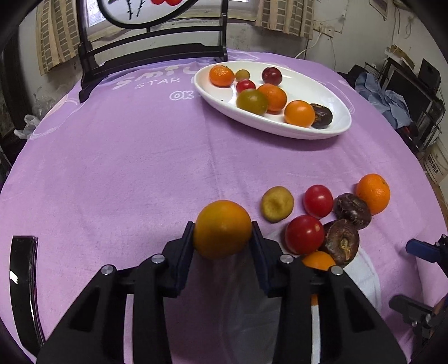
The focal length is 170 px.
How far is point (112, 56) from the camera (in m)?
0.645
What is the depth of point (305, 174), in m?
0.164
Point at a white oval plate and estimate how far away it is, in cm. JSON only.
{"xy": [297, 86], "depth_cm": 28.3}
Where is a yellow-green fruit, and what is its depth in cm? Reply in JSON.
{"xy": [277, 201], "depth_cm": 12.0}
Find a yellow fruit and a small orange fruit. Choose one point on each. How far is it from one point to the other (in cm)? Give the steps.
Yellow fruit: pixel (223, 226), depth ≈ 9.7 cm
Small orange fruit: pixel (221, 76), depth ≈ 23.9 cm
Offset in the image plane ≈ 19.8 cm
Depth offset = 23.9 - 9.7 = 14.2 cm
Total distance = √(offset in the image plane² + depth offset²) = √(19.8² + 14.2²) = 24.4 cm
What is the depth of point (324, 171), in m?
0.170
